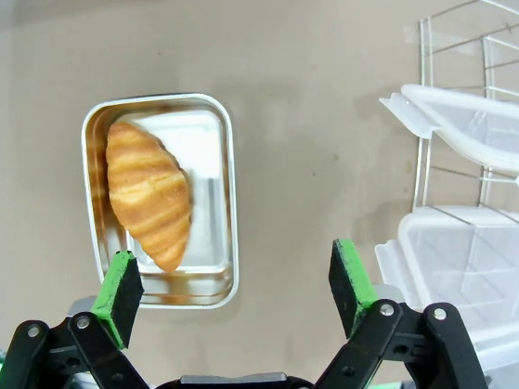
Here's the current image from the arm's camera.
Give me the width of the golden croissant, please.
3 in
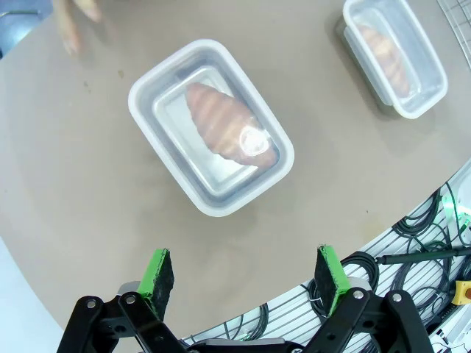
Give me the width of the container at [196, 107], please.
6 in
